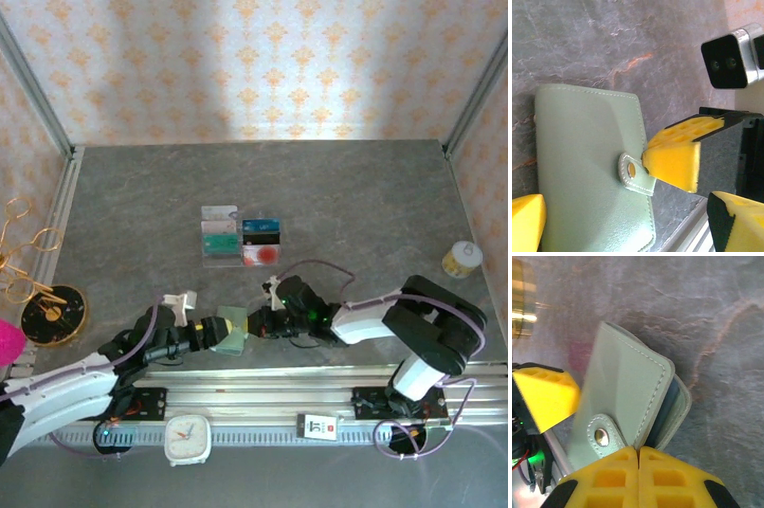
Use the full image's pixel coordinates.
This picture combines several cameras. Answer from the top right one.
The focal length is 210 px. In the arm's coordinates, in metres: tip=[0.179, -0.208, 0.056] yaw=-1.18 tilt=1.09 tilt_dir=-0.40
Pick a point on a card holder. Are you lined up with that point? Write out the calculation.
Card holder: pixel (585, 168)
Where the gripper would land if it went straight down: (593, 199)
Gap right in the picture ≈ -0.005 m
Gap up in the picture ≈ 0.016 m
Picture right, in the arm's axes = (cos(yaw), sin(yaw)) = (cos(-1.18), sin(-1.18)) = (0.381, -0.925)
Picture up, in the arm's axes = (-sin(yaw), cos(yaw)) = (0.925, 0.381)
Move = gap right * picture right + gap up * picture up = -0.005 * (0.381, -0.925) + 0.016 * (0.925, 0.381) = (0.013, 0.011) m
Target = tip + move = (0.179, -0.208) + (0.013, 0.011) = (0.192, -0.197) m
Length of the move = sqrt(0.013^2 + 0.011^2) = 0.017 m
Lined up (within 0.02 m)? 0.017 < 0.02, so yes
